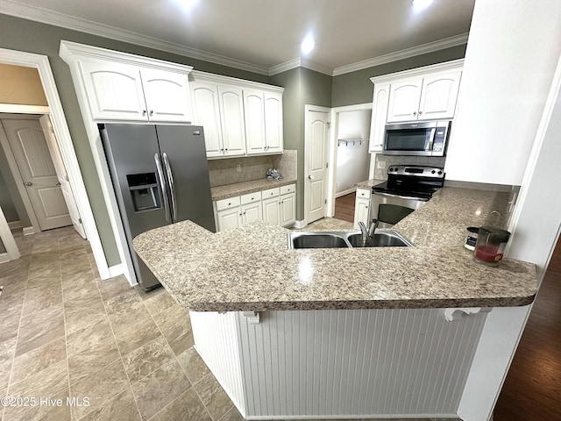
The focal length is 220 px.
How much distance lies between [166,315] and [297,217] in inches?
101

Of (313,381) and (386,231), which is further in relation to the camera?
(386,231)

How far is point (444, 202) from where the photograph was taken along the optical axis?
2.21 m

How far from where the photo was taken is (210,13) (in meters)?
2.08

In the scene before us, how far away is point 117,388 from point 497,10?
2.81m

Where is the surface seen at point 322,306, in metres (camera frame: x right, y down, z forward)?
(0.14, 0.33, 0.77)

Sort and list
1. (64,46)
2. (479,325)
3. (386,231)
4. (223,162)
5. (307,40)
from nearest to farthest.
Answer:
1. (479,325)
2. (386,231)
3. (64,46)
4. (307,40)
5. (223,162)

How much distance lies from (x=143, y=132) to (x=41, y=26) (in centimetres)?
123

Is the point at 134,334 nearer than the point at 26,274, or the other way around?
the point at 134,334

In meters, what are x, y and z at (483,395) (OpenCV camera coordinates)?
(1.01, 0.92, 1.12)

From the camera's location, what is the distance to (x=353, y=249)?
114 cm

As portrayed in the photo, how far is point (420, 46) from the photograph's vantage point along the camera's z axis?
292cm

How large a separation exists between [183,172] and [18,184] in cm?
380

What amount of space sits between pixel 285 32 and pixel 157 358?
10.8 ft

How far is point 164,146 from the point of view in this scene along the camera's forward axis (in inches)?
89.4

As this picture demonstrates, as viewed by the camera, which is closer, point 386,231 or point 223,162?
point 386,231

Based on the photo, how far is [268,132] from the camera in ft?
11.8

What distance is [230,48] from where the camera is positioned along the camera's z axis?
287cm

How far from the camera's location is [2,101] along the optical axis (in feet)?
9.48

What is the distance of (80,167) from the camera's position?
236 cm

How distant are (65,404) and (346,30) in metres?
3.93

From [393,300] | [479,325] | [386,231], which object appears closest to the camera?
[393,300]

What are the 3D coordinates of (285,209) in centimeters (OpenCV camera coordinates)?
(8, -2, 386)
